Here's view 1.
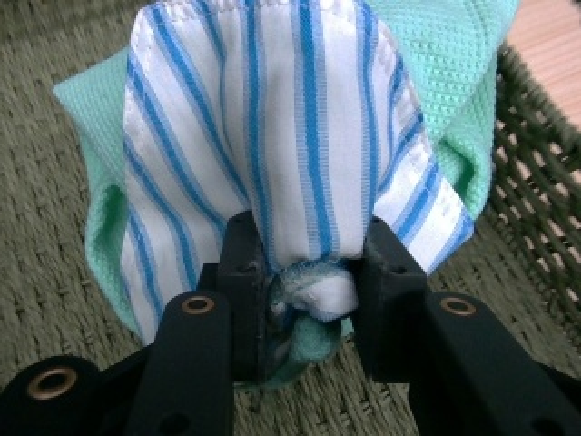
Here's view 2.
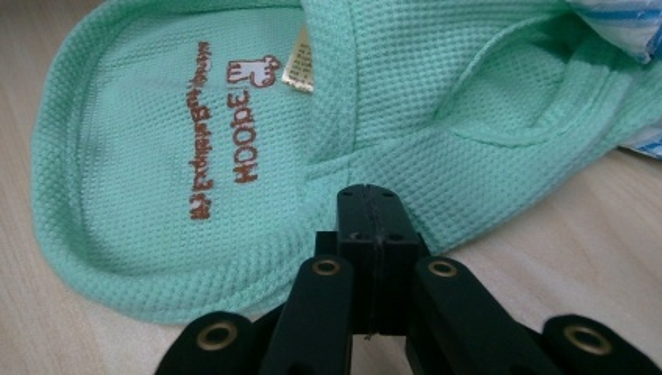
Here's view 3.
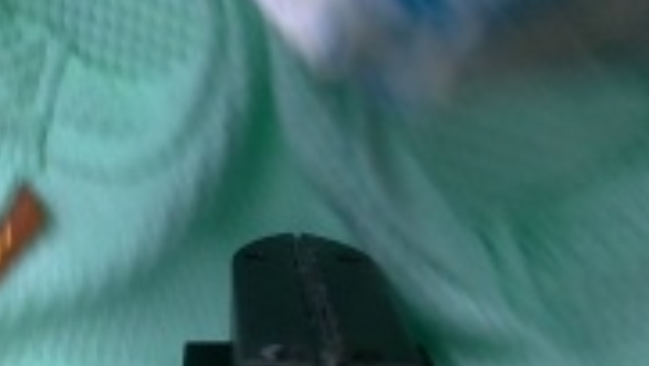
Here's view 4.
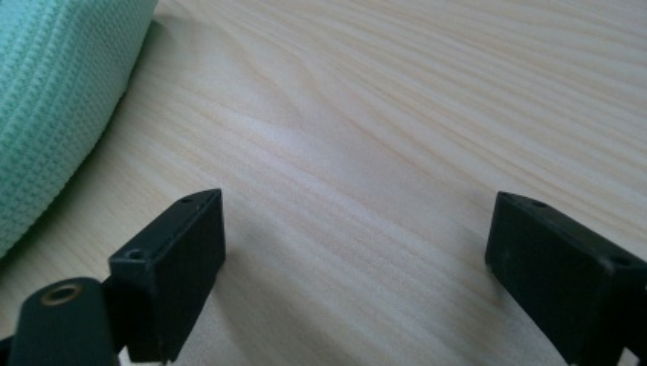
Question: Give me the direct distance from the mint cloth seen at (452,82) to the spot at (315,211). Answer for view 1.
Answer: 2.3in

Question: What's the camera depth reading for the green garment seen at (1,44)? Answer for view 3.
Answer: 5.6in

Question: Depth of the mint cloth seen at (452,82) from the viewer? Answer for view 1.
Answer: 4.3in

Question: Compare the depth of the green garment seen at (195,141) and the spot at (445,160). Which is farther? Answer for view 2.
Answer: the green garment seen at (195,141)

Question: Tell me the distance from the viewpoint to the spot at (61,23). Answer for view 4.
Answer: 3.5in

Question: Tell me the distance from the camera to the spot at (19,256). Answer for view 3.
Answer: 4.9in

